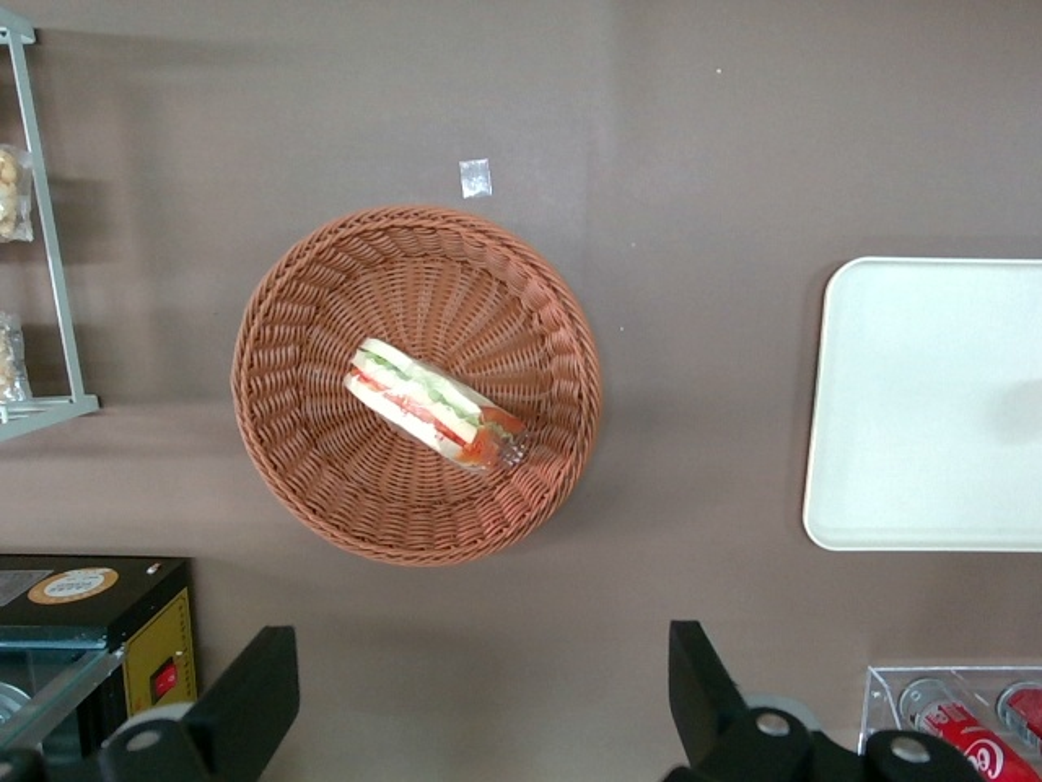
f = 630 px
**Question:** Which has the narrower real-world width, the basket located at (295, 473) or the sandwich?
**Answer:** The sandwich

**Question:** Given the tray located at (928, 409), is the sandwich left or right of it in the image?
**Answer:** Left

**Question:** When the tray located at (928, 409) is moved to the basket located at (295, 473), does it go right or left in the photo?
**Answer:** Left

